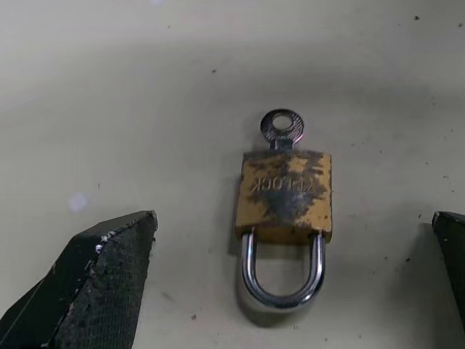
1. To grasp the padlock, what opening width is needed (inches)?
0.9 inches
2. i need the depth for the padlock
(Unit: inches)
3.7 inches
